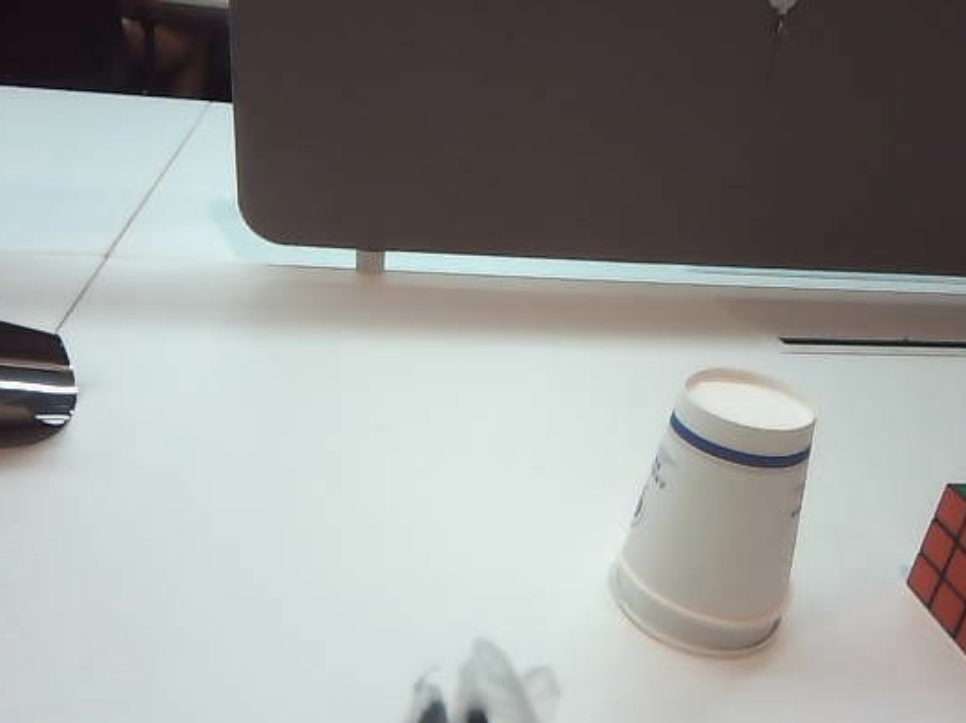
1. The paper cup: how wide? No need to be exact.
6cm
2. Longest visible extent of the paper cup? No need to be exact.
11cm
